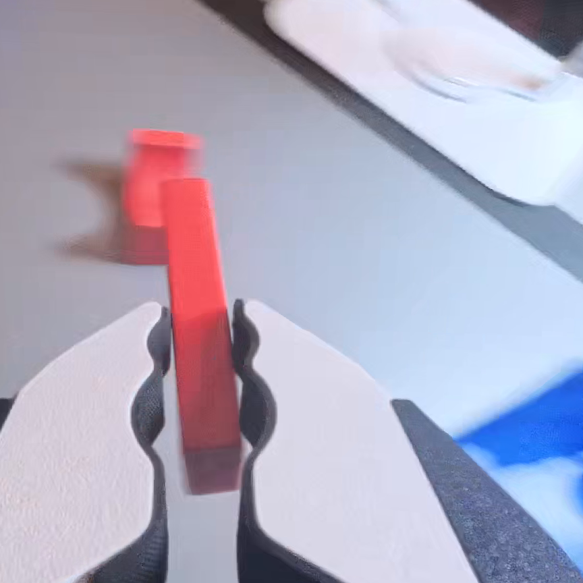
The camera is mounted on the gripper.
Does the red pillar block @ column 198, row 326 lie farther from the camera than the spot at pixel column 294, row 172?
no
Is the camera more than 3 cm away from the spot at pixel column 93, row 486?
yes
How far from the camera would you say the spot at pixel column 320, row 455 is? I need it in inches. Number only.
3.3
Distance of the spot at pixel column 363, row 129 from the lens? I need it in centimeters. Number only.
36.9
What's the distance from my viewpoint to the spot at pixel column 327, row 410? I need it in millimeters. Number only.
93
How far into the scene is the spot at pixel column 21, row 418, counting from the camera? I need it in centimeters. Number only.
8.3
